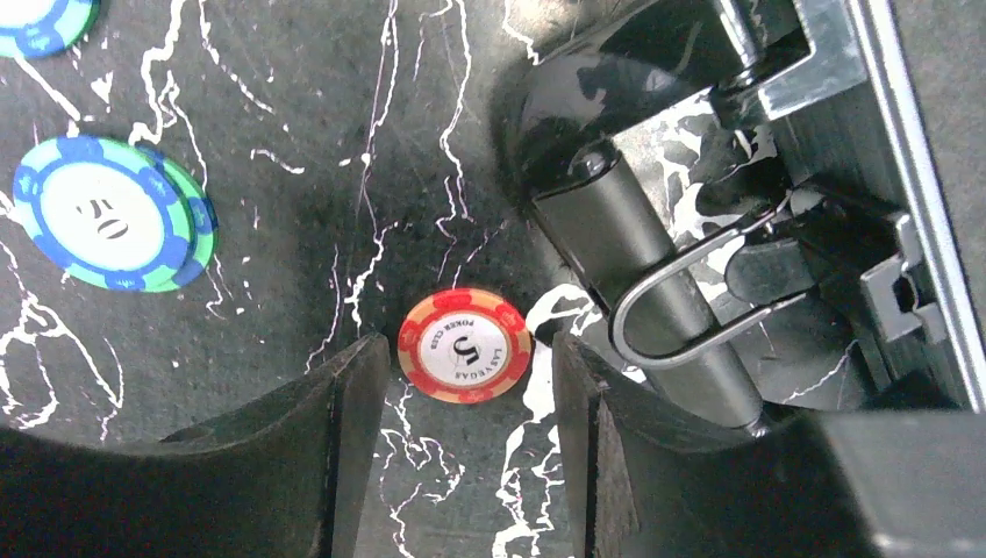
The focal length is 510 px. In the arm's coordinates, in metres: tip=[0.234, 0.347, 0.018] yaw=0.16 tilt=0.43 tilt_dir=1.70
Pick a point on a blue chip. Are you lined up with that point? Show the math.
Blue chip: at (42, 34)
Where the gripper would land: (467, 341)
Offset right in the picture ≈ -0.090 m
Offset up in the picture ≈ 0.081 m
Picture right, in the arm's axes = (cos(yaw), sin(yaw)) = (cos(0.16), sin(0.16)) = (0.987, 0.159)
Picture up, in the arm's axes = (-sin(yaw), cos(yaw)) = (-0.159, 0.987)
Move = offset right · picture right + offset up · picture up = -0.090 · (0.987, 0.159) + 0.081 · (-0.159, 0.987) = (-0.102, 0.066) m
New position = tip + move = (0.234, 0.347) + (-0.102, 0.066) = (0.132, 0.413) m
Length of the move = √((-0.102)² + 0.066²) = 0.121 m
Lined up (within 0.02 m)? 0.121 ≥ 0.02, so no
